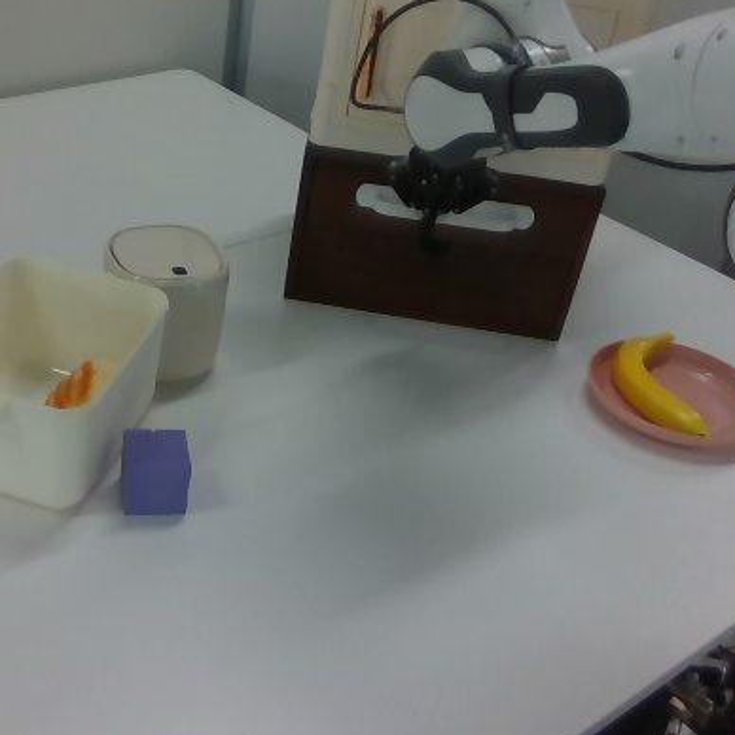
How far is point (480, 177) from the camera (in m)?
1.234
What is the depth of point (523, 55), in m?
0.996
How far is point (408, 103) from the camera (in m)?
1.021
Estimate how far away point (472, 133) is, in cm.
96.5
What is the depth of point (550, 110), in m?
0.879
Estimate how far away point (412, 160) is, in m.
1.228
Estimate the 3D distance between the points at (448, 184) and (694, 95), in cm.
46.3
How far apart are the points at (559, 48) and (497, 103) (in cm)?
12.5
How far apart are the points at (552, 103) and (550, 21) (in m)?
0.170
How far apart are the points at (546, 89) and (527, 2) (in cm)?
17.2
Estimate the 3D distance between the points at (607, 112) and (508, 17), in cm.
23.0
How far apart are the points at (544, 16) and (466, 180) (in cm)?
25.6
